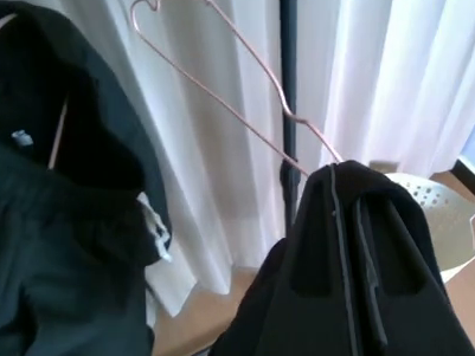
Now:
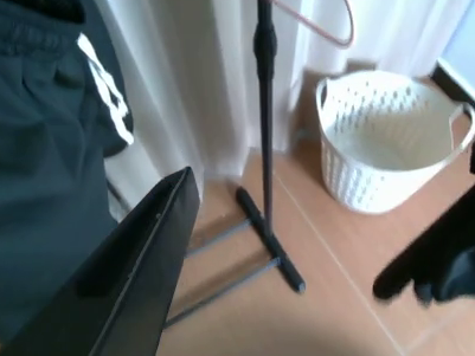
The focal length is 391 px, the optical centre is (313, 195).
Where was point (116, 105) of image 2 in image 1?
[160, 234]
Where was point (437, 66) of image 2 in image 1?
[458, 163]
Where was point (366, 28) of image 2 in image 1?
[387, 133]
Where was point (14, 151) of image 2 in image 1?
[79, 301]
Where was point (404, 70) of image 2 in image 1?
[425, 167]
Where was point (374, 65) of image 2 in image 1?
[396, 165]
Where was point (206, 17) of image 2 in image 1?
[241, 140]
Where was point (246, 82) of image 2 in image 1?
[276, 185]
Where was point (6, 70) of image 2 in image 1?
[81, 234]
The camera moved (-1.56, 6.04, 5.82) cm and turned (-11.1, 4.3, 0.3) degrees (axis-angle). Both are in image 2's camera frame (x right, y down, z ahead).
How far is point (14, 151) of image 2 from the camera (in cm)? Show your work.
Same point in image 1: (79, 301)
Lens distortion: small
Without the rotation = (79, 301) rotated by (11.1, -4.3, -0.3) degrees = (46, 227)
Shift in y = 227 - 151 = 76 px
Pixels from centre = 227 - 195 = 32 px
Depth = (focal length * move down - pixels from centre * move ahead) / shift = (391 * 6.04 - 32 * 5.82) / 76 = (2361.64 - 186.24) / 76 = 2175.4 / 76 = 28.6 cm
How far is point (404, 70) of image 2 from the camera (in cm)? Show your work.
Same point in image 1: (425, 167)
Lens distortion: small
Without the rotation = (425, 167) rotated by (11.1, -4.3, -0.3) degrees = (397, 90)
Shift in y = 90 - 70 = 20 px
Pixels from centre = 90 - 195 = -105 px
Depth = (focal length * move down - pixels from centre * move ahead) / shift = (391 * 6.04 - (-105) * 5.82) / 20 = (2361.64 - (-611.1)) / 20 = 2972.74 / 20 = 148.6 cm
